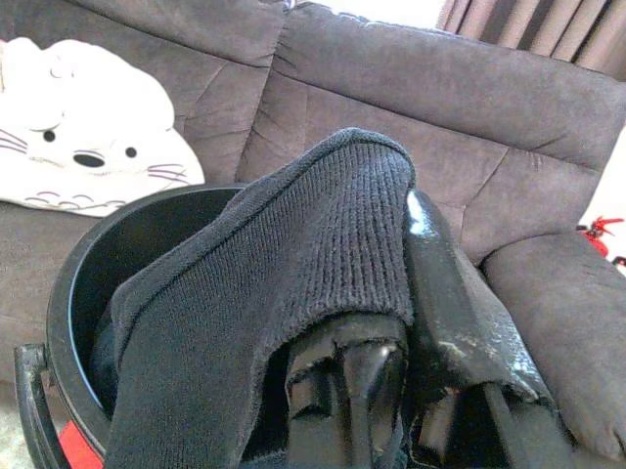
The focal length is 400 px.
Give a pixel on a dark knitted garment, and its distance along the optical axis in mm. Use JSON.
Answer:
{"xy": [292, 282], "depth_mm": 68}

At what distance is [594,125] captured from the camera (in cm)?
94.0

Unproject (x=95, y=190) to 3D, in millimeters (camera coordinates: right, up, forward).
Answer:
(-367, 62, 666)

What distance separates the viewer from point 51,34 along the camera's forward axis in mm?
925

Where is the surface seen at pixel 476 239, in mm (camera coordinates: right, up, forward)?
(408, -33, 982)

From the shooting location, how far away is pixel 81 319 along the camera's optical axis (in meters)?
0.227

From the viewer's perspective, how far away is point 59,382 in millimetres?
180

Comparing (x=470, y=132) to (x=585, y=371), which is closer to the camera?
(x=585, y=371)

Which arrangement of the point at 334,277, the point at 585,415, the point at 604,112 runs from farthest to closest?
1. the point at 604,112
2. the point at 585,415
3. the point at 334,277

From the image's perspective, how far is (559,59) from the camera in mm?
1055

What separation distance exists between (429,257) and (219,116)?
3.155 ft

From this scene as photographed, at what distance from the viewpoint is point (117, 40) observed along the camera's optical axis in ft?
3.047

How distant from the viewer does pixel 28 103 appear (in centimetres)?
61.2

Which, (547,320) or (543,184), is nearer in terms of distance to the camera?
(547,320)

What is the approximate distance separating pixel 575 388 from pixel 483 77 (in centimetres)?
68.3

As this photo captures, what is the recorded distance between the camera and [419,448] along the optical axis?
0.064 meters

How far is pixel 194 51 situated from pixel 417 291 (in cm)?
102.9

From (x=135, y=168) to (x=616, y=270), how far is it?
1023 mm
